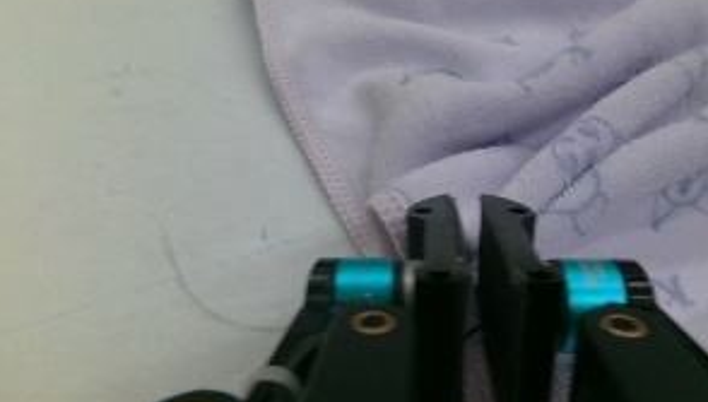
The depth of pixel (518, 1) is 18.3 cm.
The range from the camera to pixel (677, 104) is 14.6 cm.
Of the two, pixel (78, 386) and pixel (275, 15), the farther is pixel (275, 15).
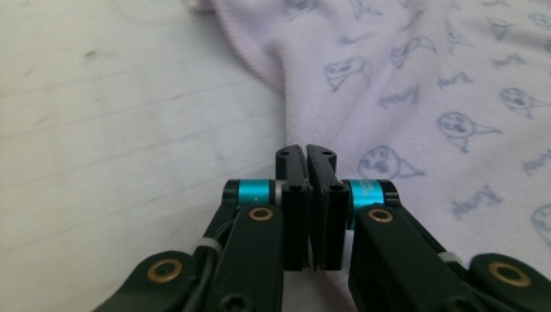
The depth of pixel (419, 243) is 6.0 cm.
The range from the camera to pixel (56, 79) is 13.0 cm.
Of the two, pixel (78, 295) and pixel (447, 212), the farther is pixel (447, 212).
